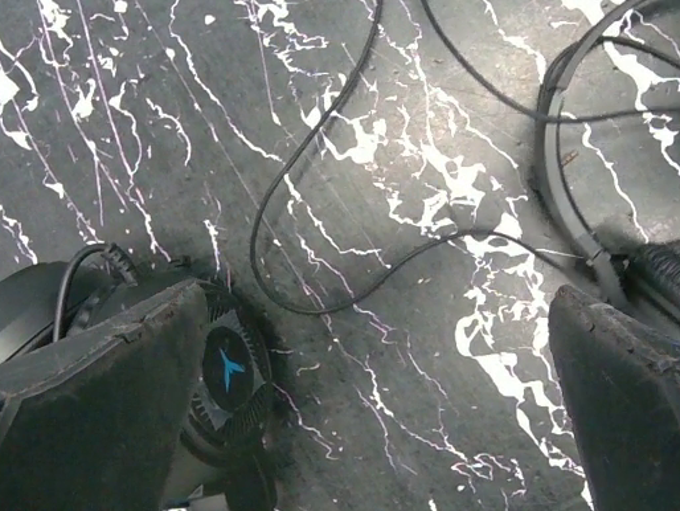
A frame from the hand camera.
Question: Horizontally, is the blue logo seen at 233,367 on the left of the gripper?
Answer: yes

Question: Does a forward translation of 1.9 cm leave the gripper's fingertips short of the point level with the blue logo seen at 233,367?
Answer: yes

